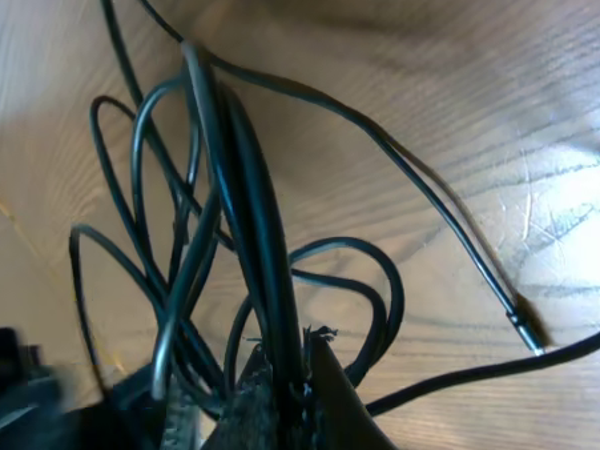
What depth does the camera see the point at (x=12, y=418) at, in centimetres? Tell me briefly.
The distance from the camera to the point at (x=12, y=418) is 14.5 centimetres.
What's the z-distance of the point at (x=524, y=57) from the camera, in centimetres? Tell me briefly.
The range from the camera to the point at (x=524, y=57) is 18.4 centimetres.
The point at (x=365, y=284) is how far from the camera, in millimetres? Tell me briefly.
From the lens, the point at (x=365, y=284) is about 317 millimetres away.
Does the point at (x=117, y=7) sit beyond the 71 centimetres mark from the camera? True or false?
false
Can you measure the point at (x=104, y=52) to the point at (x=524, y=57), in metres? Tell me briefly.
Going straight from the point at (x=104, y=52) to the point at (x=524, y=57) covers 0.332 metres.
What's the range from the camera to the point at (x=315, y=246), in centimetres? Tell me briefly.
Along the camera's viewing axis, the point at (x=315, y=246) is 32.6 centimetres out.
